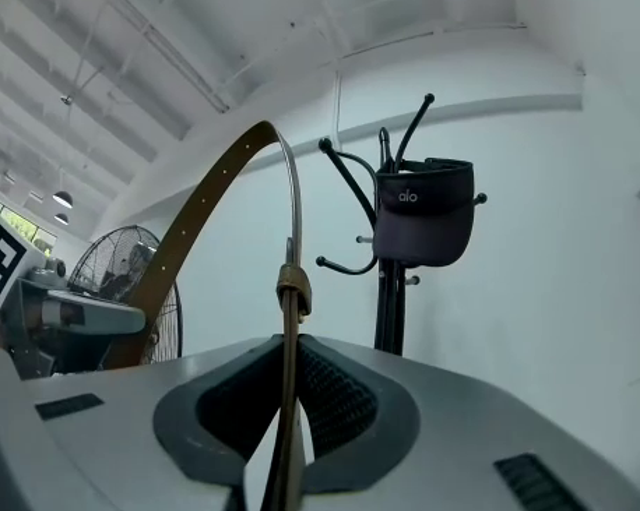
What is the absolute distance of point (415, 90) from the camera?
844 millimetres

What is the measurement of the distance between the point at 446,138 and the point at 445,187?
28.46 inches

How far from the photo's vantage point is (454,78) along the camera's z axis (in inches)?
30.15

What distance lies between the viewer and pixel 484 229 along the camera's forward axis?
577mm

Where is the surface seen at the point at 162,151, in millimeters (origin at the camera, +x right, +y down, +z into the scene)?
(-2731, -1793, 2798)

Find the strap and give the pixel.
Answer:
(284, 432)

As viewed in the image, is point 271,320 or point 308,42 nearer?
point 271,320

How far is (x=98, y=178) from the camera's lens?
299.7 centimetres

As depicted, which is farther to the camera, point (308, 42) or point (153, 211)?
point (153, 211)

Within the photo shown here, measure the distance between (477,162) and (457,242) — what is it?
0.646 metres

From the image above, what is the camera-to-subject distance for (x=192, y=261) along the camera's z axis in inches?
46.40

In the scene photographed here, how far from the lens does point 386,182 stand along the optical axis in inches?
11.81

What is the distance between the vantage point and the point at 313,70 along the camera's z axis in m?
1.430

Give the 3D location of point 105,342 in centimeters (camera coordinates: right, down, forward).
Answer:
(-19.6, 9.1, 13.4)

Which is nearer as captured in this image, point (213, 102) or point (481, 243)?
point (481, 243)

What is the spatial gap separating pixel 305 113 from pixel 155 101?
101.72 inches

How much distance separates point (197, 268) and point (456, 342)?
124.9 centimetres

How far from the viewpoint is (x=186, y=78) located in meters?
1.531
